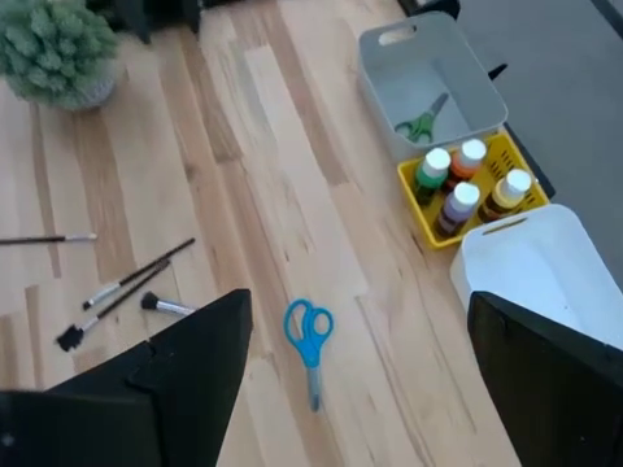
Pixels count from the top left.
Query: In terms of depth, which comes first from the camera: pixel (571, 332) or pixel (403, 100)?
Result: pixel (571, 332)
Query: Determine whether pixel (512, 392) or pixel (474, 86) is closer to the camera.
Result: pixel (512, 392)
Query: Estimate the distance between the camera and pixel (13, 269).
Result: 52.8cm
Query: What is the depth value of pixel (90, 218)?
Result: 55.3cm
Query: Check: pixel (129, 118) nearer than 30cm to camera?
Result: no
